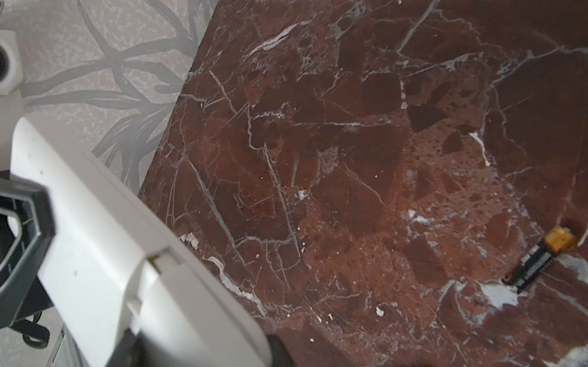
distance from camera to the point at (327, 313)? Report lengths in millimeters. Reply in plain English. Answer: I'd say 339 millimetres.
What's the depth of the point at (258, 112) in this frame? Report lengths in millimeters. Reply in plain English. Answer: About 481 millimetres.
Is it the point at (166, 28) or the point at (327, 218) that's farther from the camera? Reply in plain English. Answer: I think the point at (166, 28).
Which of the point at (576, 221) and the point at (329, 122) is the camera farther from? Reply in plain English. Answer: The point at (329, 122), it's more distant.
